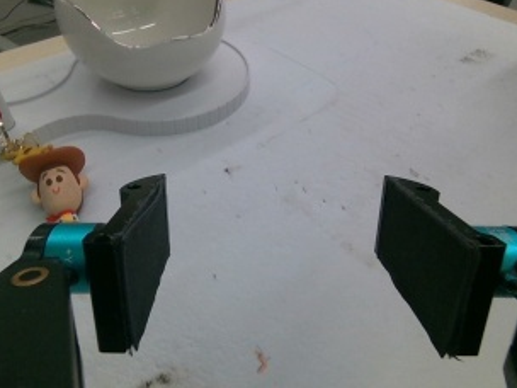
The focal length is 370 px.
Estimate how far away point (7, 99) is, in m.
0.319
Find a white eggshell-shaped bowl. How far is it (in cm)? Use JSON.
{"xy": [142, 31], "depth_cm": 34.3}
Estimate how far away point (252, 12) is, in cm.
48.0
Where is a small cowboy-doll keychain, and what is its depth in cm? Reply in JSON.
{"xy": [60, 182], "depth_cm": 23.1}
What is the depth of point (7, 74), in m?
0.358
